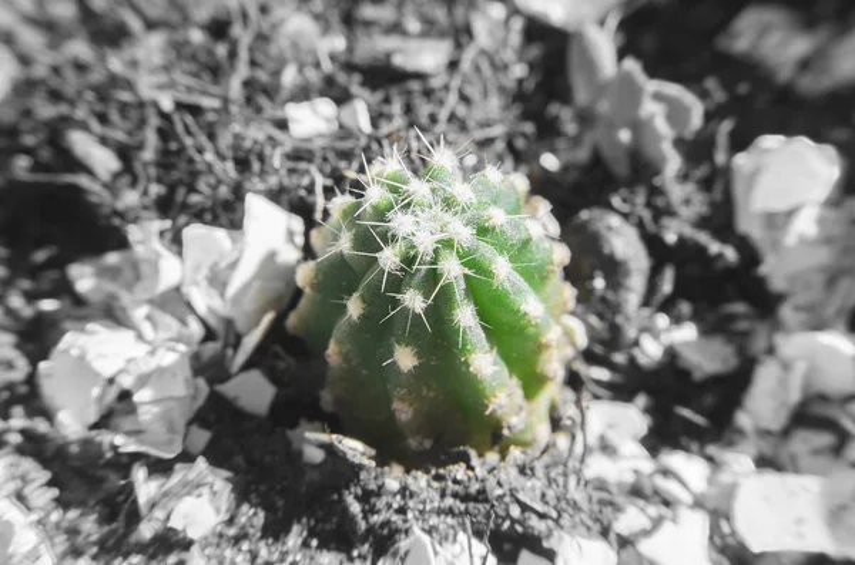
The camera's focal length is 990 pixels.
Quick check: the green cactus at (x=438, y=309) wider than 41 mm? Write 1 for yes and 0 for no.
1
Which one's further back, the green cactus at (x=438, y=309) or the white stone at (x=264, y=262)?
the white stone
